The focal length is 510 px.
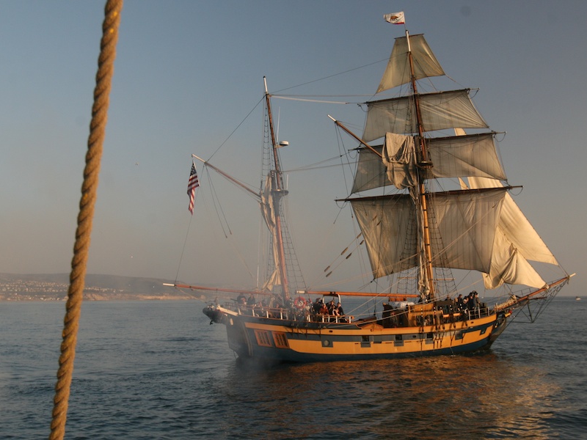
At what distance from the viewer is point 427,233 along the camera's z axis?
46.4 m

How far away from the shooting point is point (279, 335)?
36.3 m

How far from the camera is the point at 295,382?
100ft

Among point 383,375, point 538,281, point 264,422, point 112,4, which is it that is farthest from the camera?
point 538,281

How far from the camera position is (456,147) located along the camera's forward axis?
50361 millimetres

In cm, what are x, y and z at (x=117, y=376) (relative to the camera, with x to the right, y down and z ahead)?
(-1175, 1049, 3466)

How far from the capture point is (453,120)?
51.9m

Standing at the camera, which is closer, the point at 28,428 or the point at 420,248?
the point at 28,428

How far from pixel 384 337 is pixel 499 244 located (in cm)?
1564

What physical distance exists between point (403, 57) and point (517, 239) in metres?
22.9

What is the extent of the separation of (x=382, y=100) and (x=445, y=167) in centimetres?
1029

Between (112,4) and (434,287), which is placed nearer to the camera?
(112,4)

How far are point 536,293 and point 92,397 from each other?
119 feet

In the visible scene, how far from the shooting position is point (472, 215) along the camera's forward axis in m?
46.5

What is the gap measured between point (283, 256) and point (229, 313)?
6399 millimetres

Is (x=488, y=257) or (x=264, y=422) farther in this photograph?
(x=488, y=257)

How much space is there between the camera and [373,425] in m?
21.4

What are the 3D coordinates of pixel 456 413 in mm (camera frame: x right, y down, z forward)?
(7388, 8745, 23054)

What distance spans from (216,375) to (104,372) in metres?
8.13

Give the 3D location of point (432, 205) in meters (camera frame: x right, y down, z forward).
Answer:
(13.26, -1.36, 48.64)

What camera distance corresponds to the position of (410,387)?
28.5 m

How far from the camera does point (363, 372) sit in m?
33.2

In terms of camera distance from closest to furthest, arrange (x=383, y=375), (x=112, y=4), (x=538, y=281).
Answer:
(x=112, y=4), (x=383, y=375), (x=538, y=281)
